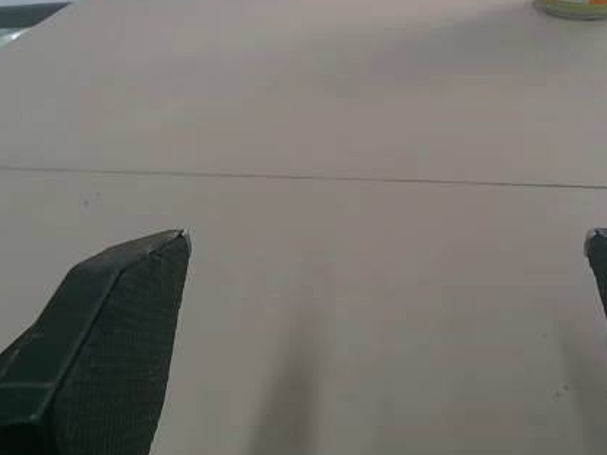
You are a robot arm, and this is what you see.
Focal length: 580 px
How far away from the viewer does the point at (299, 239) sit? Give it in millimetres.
About 204 millimetres

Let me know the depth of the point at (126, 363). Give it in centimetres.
About 7.6 centimetres

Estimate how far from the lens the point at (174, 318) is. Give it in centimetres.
About 9.7 centimetres

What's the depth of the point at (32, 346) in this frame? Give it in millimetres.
About 65 millimetres

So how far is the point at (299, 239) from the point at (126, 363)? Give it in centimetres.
About 13.1 centimetres

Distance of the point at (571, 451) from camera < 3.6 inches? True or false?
False

